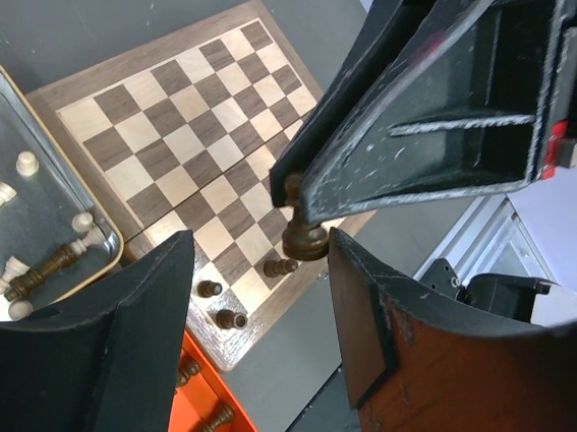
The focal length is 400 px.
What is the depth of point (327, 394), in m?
0.410
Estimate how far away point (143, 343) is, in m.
0.088
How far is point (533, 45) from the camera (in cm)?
12.0
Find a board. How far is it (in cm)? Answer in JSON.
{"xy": [182, 137], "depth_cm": 37.3}
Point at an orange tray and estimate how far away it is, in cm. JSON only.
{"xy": [195, 402], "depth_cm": 34.5}
